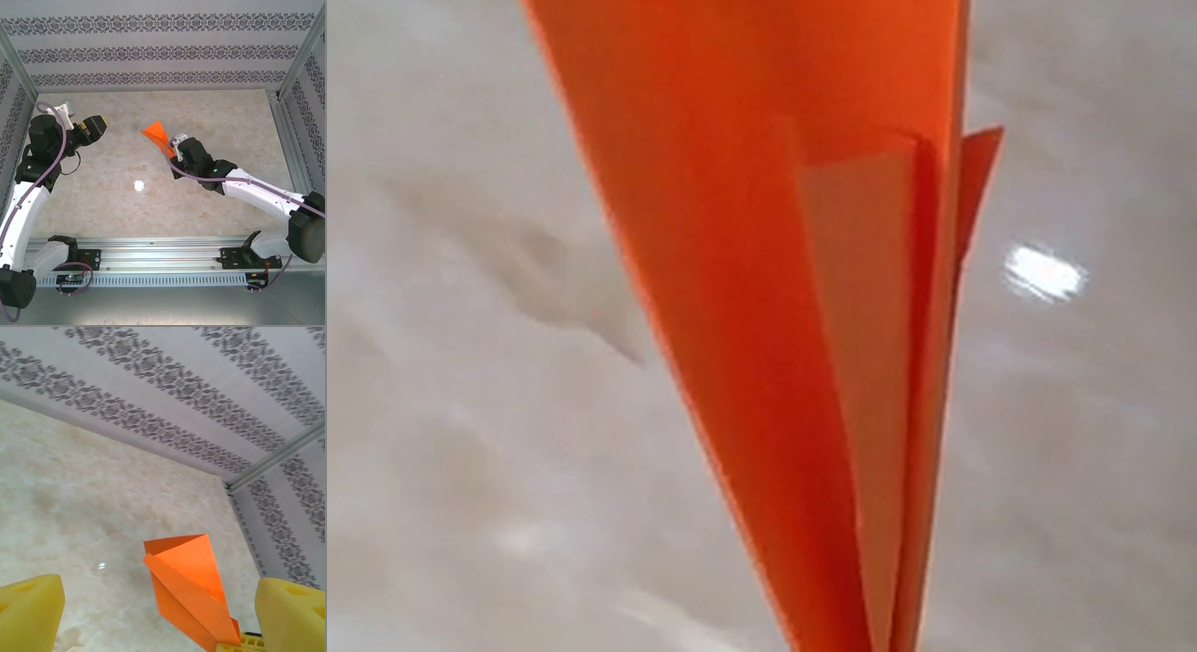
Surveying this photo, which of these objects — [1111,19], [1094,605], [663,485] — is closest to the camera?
[1094,605]

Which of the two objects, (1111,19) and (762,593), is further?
(1111,19)

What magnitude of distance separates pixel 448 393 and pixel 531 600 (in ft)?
0.167

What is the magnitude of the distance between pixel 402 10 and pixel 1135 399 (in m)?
0.208

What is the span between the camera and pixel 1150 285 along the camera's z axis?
258mm

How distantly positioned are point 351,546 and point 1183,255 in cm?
19.4

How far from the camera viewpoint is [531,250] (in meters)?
0.282

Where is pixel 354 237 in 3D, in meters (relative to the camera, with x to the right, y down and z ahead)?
(-0.096, -0.021, 0.289)

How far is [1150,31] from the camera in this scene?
280 millimetres

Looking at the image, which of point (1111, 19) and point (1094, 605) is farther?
point (1111, 19)

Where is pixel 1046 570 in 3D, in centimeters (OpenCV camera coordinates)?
(5.9, 5.0, 24.1)

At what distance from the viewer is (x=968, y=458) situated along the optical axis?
251mm

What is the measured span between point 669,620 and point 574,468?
3.9cm

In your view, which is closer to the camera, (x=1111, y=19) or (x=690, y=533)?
(x=690, y=533)

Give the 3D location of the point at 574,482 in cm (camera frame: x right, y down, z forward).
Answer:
(-4.0, 3.4, 26.2)

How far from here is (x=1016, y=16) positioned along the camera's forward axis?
0.286 metres

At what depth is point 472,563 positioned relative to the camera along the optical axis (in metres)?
0.259

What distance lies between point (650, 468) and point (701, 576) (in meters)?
0.026

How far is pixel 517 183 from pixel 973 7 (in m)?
0.120

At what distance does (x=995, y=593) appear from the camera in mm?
241

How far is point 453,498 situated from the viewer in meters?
0.264

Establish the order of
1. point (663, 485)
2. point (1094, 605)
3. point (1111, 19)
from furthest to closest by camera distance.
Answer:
point (1111, 19)
point (663, 485)
point (1094, 605)

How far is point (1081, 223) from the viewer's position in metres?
0.266
